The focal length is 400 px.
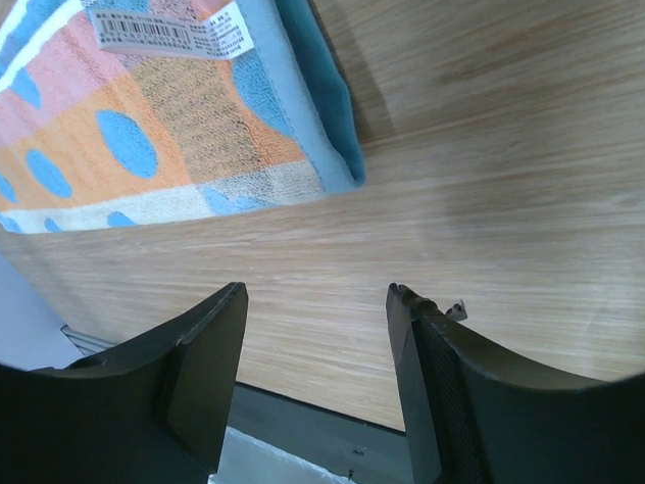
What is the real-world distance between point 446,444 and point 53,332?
2.931 feet

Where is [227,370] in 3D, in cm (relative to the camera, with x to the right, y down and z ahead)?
(-2.8, 3.8, 11.7)

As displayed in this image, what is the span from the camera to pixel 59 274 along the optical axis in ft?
1.733

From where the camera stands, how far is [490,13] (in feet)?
0.349

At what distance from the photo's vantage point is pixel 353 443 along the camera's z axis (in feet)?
1.093

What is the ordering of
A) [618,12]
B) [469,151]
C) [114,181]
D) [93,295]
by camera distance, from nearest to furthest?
[618,12], [469,151], [114,181], [93,295]

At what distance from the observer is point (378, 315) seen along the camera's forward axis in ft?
0.698

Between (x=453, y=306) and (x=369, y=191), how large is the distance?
0.213 ft

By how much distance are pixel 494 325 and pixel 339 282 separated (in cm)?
7.9

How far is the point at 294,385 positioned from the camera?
1.089 feet

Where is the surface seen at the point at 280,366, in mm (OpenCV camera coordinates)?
(-34, 100, 324)

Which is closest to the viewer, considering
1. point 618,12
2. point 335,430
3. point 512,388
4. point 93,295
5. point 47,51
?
point 512,388

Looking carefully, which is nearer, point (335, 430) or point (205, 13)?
point (205, 13)

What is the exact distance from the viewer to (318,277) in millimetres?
221

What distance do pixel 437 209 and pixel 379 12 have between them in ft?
0.234

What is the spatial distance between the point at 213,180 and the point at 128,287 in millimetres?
261

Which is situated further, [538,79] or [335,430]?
[335,430]

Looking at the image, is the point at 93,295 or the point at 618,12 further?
the point at 93,295

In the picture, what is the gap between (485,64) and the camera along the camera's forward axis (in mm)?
114

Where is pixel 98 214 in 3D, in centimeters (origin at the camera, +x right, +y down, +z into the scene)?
(-18.1, -2.2, 32.0)

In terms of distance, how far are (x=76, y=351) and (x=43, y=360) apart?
0.189 ft

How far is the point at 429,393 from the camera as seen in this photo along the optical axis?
0.093 metres

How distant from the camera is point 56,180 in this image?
1.067 feet
